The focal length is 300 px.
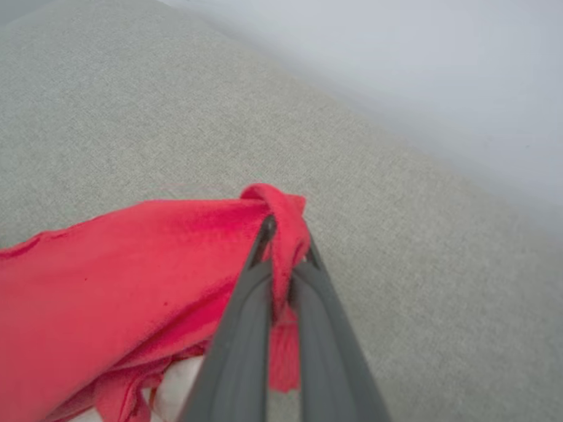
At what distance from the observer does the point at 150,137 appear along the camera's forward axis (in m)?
0.291

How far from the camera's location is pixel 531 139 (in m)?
0.365

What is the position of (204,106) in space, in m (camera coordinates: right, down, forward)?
(-0.083, -0.113, 0.318)

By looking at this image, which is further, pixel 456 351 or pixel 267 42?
pixel 267 42

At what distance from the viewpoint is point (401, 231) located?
0.866ft

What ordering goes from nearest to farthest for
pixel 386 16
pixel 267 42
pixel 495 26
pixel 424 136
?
pixel 495 26, pixel 386 16, pixel 424 136, pixel 267 42

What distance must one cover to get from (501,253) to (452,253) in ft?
0.161

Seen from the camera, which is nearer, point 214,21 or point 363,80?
point 363,80

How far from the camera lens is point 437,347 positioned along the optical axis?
0.220 meters

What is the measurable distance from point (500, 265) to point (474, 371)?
0.097m

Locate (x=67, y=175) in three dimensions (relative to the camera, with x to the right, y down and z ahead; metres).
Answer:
(-0.194, -0.032, 0.266)

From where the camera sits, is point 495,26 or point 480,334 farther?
point 495,26

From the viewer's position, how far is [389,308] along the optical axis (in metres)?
0.231

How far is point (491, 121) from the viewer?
0.382 metres

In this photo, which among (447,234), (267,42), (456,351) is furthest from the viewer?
(267,42)

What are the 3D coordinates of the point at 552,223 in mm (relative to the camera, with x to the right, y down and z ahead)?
(389, 18, 419)

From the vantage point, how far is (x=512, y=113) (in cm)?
36.0

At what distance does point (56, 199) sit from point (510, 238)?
16.17 inches

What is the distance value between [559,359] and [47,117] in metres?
0.508

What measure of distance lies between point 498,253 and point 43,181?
1.357 feet

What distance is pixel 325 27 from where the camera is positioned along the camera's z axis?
441 millimetres

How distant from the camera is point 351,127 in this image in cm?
33.1

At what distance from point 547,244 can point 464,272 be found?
105mm
